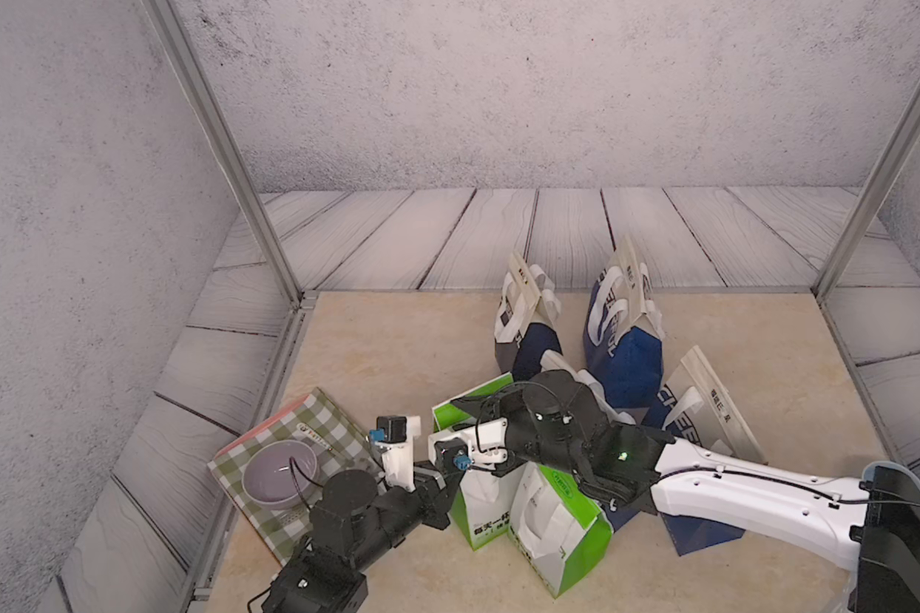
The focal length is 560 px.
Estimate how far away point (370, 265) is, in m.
1.218
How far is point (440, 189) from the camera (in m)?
1.080
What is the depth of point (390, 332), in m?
1.172
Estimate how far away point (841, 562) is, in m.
0.455
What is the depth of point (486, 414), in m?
0.653
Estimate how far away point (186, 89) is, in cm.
89.4
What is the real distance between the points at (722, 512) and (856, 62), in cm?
79.8
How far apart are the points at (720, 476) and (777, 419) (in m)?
0.590
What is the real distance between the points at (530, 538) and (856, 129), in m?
0.889
